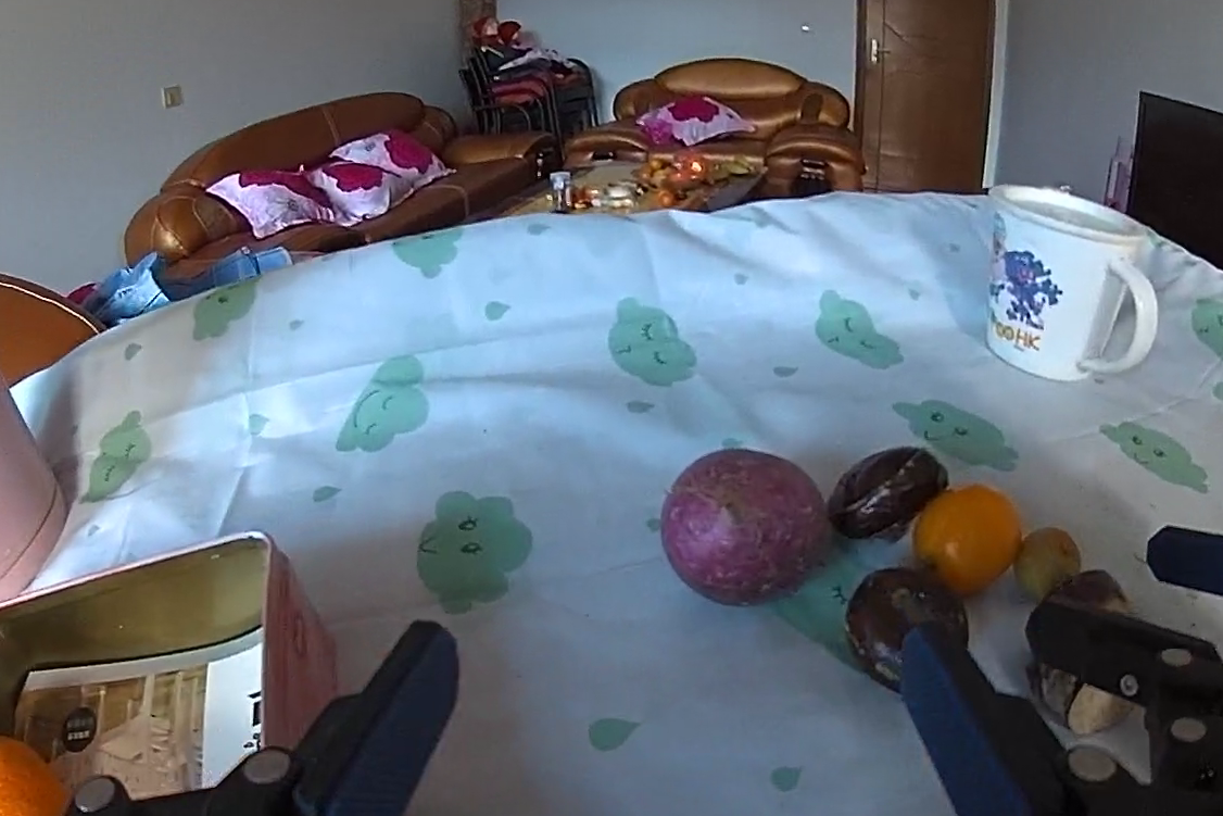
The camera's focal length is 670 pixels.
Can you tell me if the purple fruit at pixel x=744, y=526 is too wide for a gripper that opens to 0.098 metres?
no
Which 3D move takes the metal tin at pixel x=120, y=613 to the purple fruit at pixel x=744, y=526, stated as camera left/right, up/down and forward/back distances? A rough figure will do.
0.21 metres right, 0.03 metres up, 0.02 metres forward
